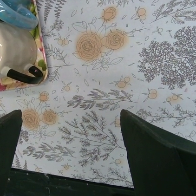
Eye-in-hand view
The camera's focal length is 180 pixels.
| left/right shift for the floral tray near (x=41, y=56) | 2 inches left |
| TCP approach offset of the floral tray near (x=41, y=56) | 6 inches |
